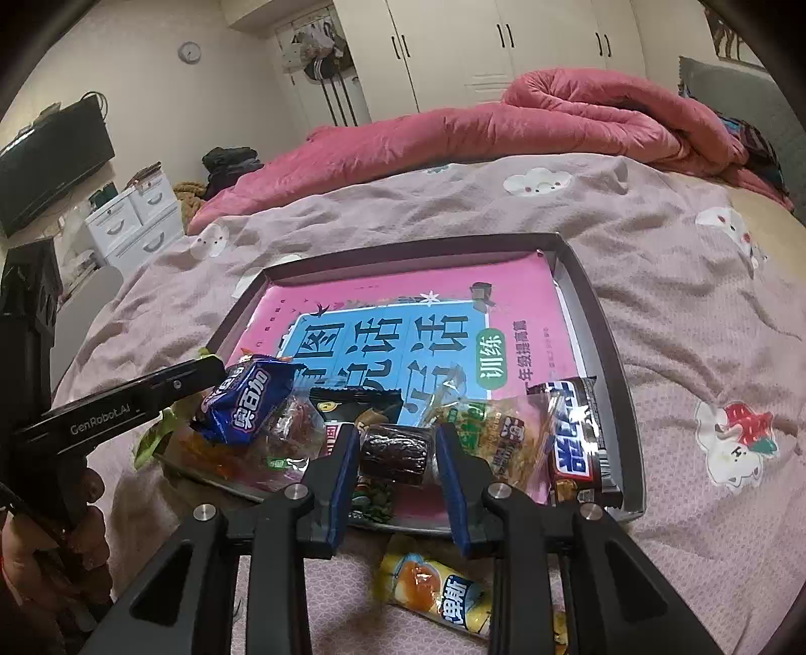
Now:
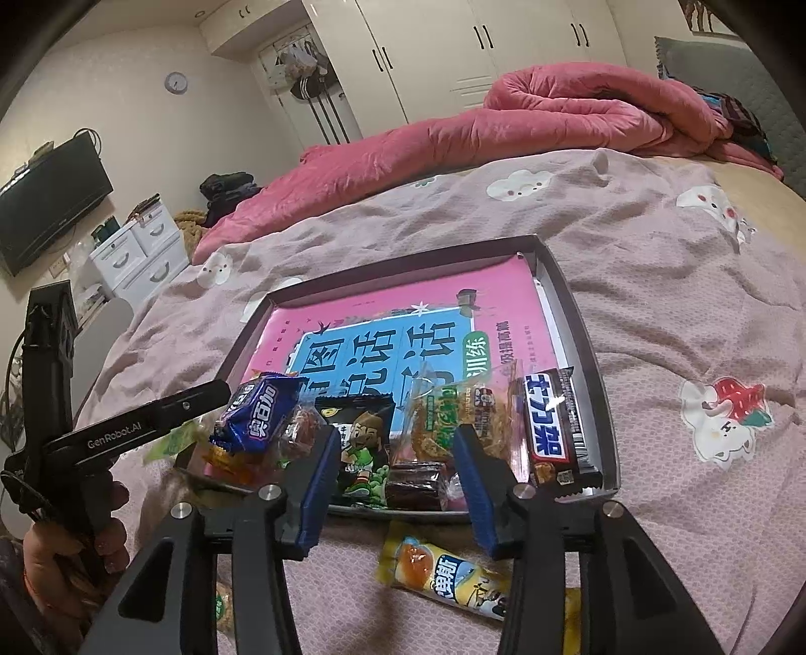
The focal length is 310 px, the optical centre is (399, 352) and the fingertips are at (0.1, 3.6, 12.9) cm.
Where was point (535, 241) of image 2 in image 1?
[557, 240]
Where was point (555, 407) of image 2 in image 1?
[580, 420]
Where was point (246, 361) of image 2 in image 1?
[234, 339]
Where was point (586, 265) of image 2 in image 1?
[607, 271]
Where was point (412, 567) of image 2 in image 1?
[416, 588]
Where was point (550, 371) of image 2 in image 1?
[573, 379]
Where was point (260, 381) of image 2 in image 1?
[251, 364]
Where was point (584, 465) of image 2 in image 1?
[607, 484]
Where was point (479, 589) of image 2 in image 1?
[490, 615]
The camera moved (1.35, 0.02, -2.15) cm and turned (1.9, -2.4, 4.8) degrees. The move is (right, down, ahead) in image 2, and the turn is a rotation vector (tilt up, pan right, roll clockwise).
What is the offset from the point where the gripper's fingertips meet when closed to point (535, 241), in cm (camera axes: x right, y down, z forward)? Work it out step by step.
In image 1: (557, 240)
Lens distortion: too large to triangulate
Estimated depth ≈ 24.5 cm
Right of the camera ≈ 12.2 cm
Down from the camera ≈ -9.9 cm
From the fingertips = (right, down, depth) - fingertips = (12.2, -9.9, 24.5) - (0.1, 3.6, 12.9) = (12.1, -13.5, 11.6) cm
If I closed now, would that point be between the fingertips? no
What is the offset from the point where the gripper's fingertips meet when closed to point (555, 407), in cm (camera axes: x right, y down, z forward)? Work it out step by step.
In image 1: (580, 420)
Lens distortion: too large to triangulate
Estimated depth ≈ 14.5 cm
Right of the camera ≈ 8.1 cm
Down from the camera ≈ 2.9 cm
From the fingertips = (right, down, depth) - fingertips = (8.1, 2.9, 14.5) - (0.1, 3.6, 12.9) = (8.0, -0.7, 1.6) cm
If I closed now, would that point be between the fingertips? no
